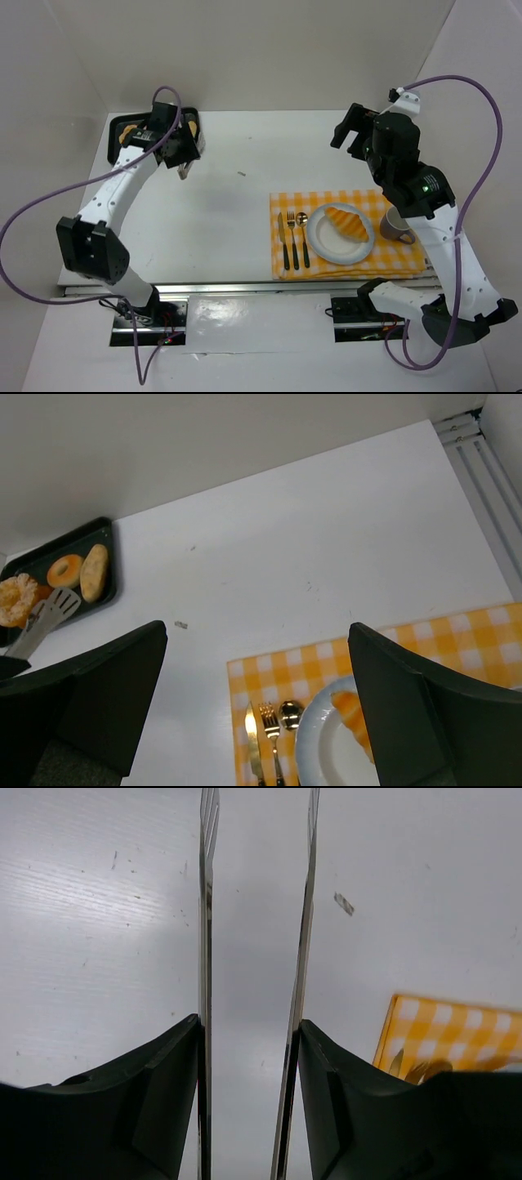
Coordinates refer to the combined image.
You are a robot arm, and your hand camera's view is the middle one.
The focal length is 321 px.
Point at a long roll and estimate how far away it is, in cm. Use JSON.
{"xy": [94, 570], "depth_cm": 69.8}
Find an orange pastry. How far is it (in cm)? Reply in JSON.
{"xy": [15, 599], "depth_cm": 68.7}
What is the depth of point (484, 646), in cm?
44.1
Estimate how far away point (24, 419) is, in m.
0.521
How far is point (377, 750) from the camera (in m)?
0.107
